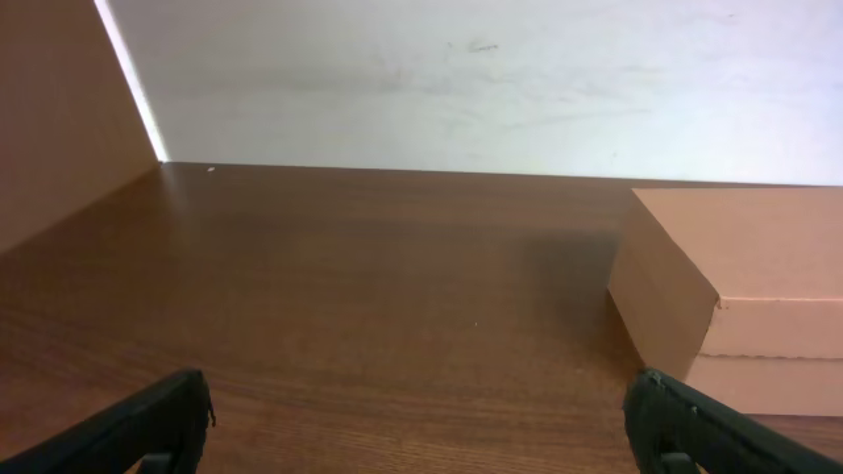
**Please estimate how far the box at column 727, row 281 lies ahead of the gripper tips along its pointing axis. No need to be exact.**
It's 13 centimeters.

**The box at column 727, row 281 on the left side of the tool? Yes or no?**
no

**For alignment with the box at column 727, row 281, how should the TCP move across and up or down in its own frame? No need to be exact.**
You'd move 17 centimeters right and 5 centimeters down.

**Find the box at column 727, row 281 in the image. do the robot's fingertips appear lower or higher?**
In the image, the robot's fingertips appear lower than the box at column 727, row 281.

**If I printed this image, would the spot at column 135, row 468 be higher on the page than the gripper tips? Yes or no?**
No.

